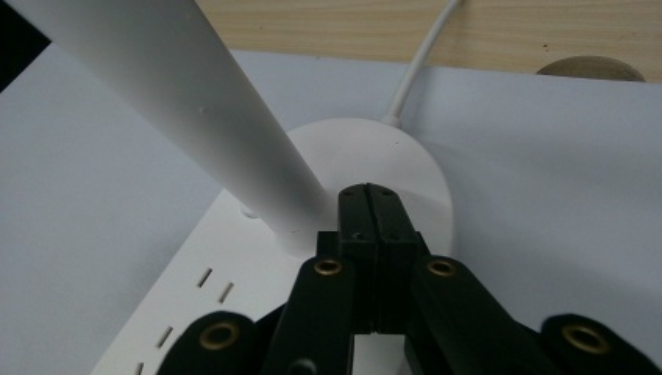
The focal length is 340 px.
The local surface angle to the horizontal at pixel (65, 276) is 0°.
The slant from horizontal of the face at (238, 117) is 90°.
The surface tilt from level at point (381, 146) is 1°.
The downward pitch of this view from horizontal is 54°.
